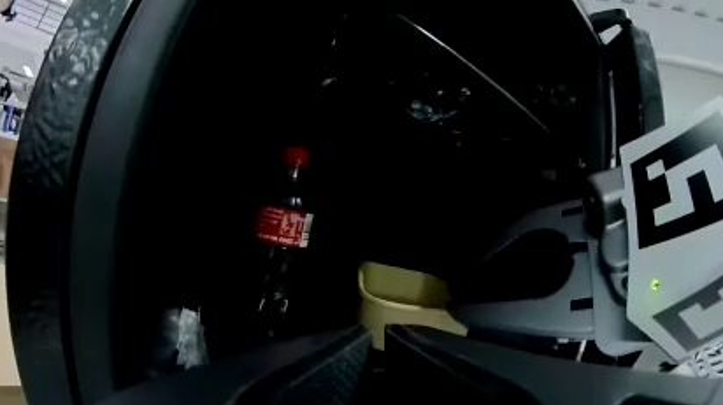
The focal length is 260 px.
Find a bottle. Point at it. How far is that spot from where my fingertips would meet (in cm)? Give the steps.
Where the fingertips would meet: pixel (402, 318), depth ≈ 11.0 cm
Bottle: pixel (283, 228), depth ≈ 21.0 cm
Forward = object depth - fingertip depth = 21.0 - 11.0 = 10.0 cm
Right of the fingertips ≈ -9.2 cm
Down from the fingertips ≈ -2.7 cm
Straight-line distance = sqrt(forward^2 + right^2 + down^2) = sqrt(10.0^2 + (-9.2)^2 + (-2.7)^2) = 13.9 cm
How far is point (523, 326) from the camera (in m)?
0.13
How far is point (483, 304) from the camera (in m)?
0.15
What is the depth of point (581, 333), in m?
0.10
